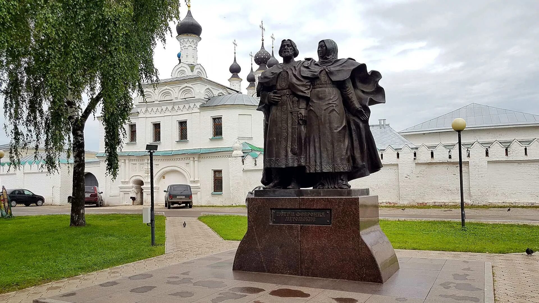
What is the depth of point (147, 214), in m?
9.773
